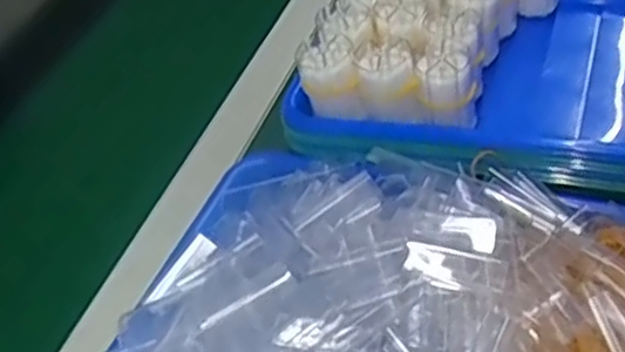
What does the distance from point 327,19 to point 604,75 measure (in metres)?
0.22

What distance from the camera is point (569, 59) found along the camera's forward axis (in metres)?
0.64

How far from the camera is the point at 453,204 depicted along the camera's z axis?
1.618 ft

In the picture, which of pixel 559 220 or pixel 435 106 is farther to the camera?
pixel 435 106

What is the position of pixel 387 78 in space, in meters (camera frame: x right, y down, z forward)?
(0.051, -0.065, 0.528)

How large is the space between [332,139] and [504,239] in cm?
16.8

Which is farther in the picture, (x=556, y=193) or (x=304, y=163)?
(x=304, y=163)

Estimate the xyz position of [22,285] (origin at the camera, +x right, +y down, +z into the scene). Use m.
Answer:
(-0.259, 0.102, 0.767)

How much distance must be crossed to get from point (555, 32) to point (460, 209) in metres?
0.25

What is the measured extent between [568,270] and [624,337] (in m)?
0.05

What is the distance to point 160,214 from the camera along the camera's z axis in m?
0.58

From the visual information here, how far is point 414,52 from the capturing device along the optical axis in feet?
1.75

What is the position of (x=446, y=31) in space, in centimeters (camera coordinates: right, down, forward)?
(9.3, -10.0, 54.5)

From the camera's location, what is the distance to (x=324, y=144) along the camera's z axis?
0.56 m

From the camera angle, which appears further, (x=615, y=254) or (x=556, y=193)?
(x=556, y=193)

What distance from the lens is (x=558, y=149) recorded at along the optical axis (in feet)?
1.63

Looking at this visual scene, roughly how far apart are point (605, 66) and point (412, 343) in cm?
32.7

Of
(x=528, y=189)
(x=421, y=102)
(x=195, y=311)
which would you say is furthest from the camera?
(x=421, y=102)

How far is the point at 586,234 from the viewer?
1.519ft

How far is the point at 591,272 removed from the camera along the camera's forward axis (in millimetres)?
434

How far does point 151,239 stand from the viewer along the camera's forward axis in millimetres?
560

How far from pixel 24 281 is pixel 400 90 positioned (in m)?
0.43

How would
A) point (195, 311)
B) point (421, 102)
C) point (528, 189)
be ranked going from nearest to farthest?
point (195, 311), point (528, 189), point (421, 102)
